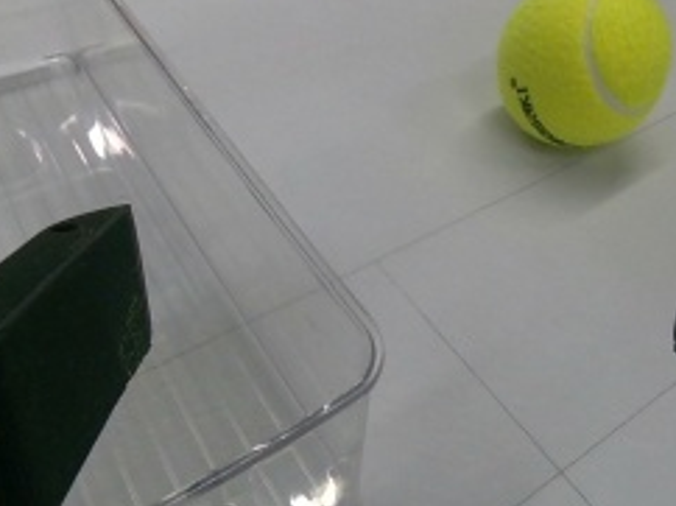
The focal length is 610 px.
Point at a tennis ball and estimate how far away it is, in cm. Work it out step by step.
Location: (585, 46)
Endpoints: (498, 58), (669, 58)
Size in the image = 669 − 498 = 171 px
True size ≈ 6.2 cm
Distance from the camera = focal length × true size ÷ size in the image = 610 × 6.2 ÷ 171 = 22.1 cm
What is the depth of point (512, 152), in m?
0.257
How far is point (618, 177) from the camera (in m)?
0.251
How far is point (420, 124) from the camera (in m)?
0.265
